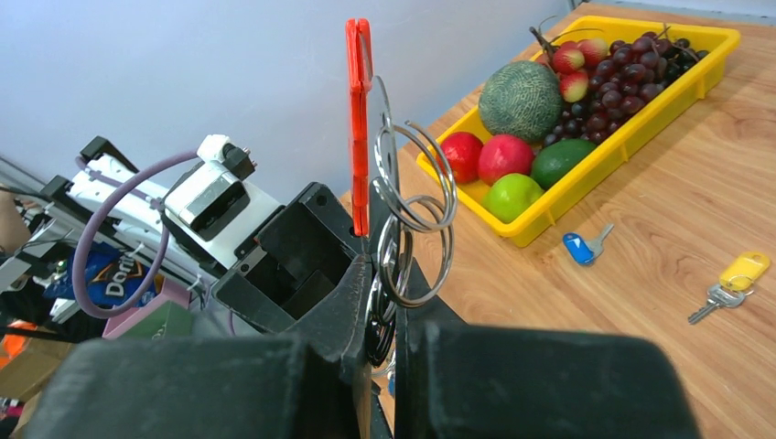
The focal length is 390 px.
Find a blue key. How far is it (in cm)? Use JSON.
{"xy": [583, 255], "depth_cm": 45.6}
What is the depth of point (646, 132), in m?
0.492
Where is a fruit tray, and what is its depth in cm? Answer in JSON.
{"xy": [717, 40], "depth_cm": 48.0}
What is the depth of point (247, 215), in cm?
25.0
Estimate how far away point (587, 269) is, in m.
0.453
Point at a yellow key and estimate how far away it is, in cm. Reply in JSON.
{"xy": [739, 276], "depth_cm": 36.5}
